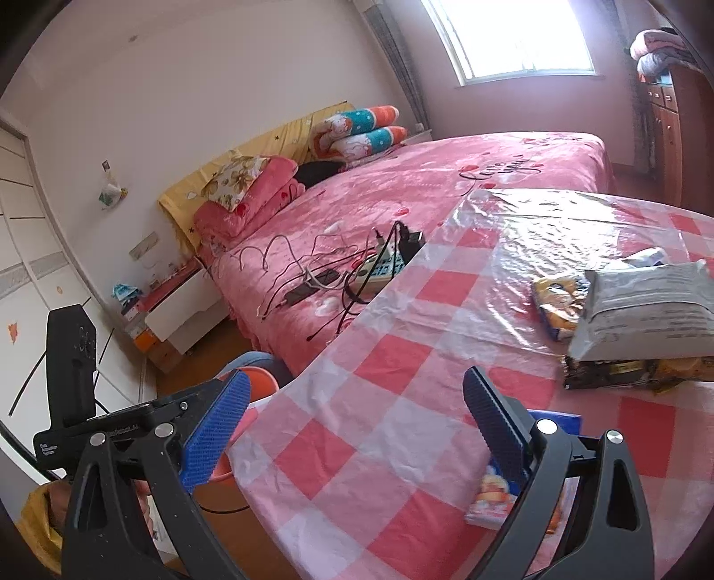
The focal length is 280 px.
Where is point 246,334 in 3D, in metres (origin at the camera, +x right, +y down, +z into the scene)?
(-0.457, 0.160, 1.049)

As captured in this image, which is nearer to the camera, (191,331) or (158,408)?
(158,408)

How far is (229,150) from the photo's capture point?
1759 mm

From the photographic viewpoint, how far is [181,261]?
1755mm

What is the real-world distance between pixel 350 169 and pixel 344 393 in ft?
6.169

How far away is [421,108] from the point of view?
2.426m

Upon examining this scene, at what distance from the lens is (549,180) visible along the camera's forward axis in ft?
1.916

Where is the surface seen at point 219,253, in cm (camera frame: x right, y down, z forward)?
(-82.9, -25.2, 147.5)

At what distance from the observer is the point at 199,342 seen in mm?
1704

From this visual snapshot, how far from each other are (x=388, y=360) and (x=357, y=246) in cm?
53.3

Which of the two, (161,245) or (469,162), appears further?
(161,245)

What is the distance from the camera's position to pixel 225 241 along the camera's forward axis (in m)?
1.463

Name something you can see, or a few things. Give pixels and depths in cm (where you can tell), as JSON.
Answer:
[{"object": "dark foil wrapper", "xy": [616, 373]}, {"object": "flat blue snack packet", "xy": [496, 495], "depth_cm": 11.8}, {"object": "crumpled grey mailer bag", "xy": [647, 317]}, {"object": "yellow-and-blue printed packet", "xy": [558, 304], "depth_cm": 19.6}]

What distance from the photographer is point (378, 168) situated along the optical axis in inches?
58.37

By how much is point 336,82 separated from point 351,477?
117.06 inches

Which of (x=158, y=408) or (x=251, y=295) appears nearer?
(x=158, y=408)

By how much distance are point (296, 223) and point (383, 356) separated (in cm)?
111.1

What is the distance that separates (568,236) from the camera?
0.271m
